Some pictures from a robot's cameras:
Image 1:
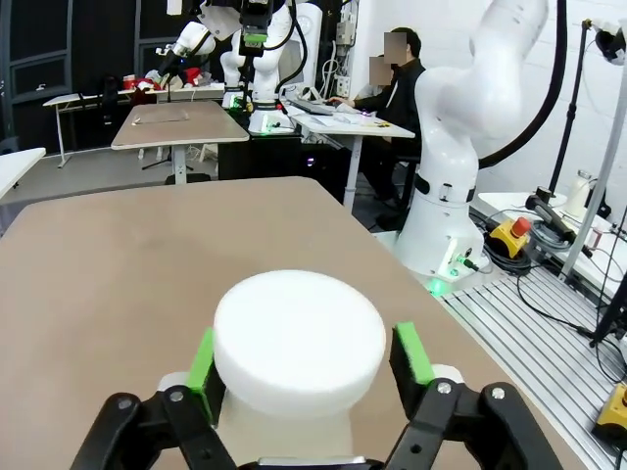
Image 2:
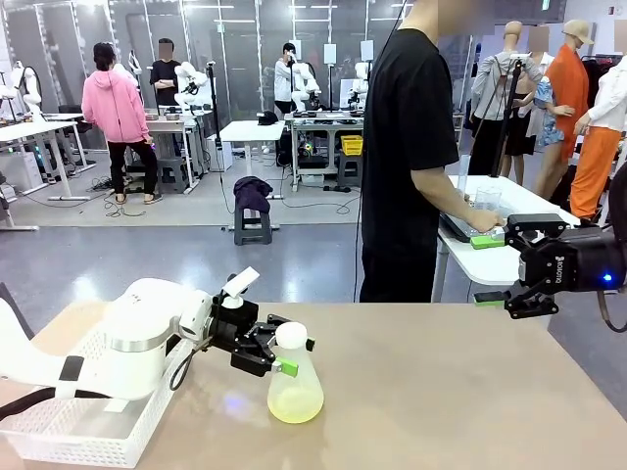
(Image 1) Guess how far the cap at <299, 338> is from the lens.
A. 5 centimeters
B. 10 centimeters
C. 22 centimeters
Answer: B
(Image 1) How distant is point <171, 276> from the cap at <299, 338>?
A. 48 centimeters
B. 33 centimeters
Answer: B
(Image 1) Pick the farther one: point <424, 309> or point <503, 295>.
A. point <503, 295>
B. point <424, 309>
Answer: A
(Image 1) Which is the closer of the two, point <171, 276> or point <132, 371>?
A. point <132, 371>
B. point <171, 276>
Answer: A
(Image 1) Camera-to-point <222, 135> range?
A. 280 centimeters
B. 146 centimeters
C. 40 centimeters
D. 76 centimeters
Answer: B
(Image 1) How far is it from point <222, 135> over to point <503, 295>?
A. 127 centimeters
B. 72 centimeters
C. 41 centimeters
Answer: A
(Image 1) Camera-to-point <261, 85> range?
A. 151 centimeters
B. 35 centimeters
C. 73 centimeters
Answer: A
